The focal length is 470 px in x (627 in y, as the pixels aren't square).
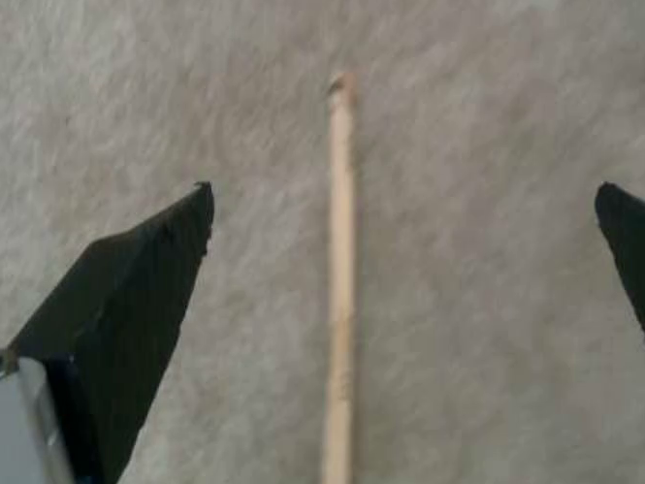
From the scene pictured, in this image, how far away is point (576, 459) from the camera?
203 mm

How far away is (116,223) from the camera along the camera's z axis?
33.4 cm

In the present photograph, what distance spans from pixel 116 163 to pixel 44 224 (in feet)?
0.213

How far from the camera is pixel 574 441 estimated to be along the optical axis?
205 millimetres

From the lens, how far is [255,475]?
0.259m

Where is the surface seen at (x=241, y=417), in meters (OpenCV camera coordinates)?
(-0.044, 0.072, 0.269)

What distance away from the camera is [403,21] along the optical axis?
0.284 metres

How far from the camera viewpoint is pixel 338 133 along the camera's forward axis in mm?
284

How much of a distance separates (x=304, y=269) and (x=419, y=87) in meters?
0.104

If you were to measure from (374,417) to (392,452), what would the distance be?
15 millimetres

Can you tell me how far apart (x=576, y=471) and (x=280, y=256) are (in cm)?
17.3

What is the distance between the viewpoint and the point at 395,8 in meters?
0.288

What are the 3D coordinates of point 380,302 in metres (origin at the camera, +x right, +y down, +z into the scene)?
(0.032, 0.024, 0.253)

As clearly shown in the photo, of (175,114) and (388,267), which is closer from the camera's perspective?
(388,267)

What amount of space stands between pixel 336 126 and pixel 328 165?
0.019m

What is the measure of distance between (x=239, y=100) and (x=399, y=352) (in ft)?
0.546

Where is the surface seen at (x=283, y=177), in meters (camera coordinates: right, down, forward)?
(-0.023, -0.031, 0.292)

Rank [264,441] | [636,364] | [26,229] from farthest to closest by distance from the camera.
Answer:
[26,229] > [264,441] > [636,364]

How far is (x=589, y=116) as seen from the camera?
230 millimetres

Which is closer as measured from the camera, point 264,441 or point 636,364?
point 636,364

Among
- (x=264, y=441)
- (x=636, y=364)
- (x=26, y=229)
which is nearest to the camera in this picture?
(x=636, y=364)

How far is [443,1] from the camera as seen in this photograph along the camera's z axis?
10.88 inches
